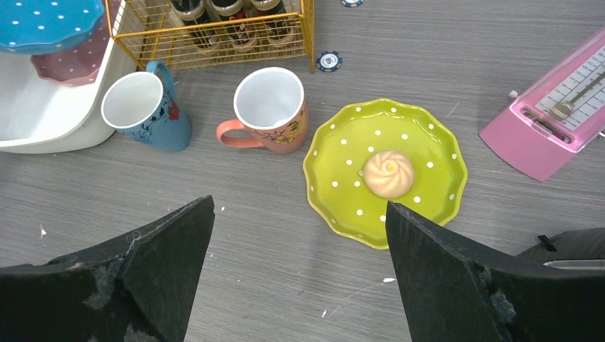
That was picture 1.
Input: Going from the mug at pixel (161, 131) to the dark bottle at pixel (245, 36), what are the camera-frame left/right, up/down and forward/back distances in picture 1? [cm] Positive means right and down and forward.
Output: (+9.9, -14.1, +4.0)
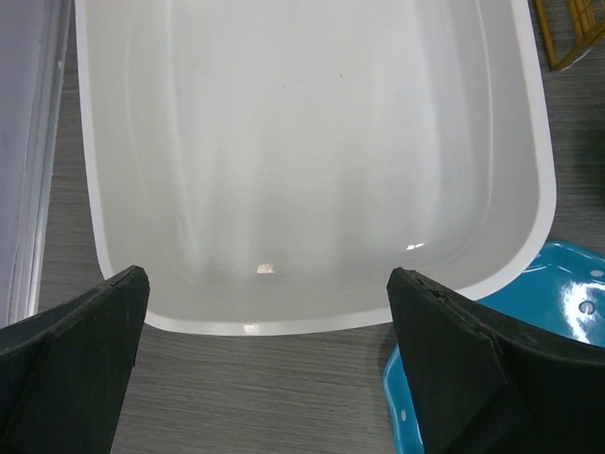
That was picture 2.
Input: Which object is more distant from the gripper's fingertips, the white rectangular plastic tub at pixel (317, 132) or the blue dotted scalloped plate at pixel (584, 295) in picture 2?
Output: blue dotted scalloped plate
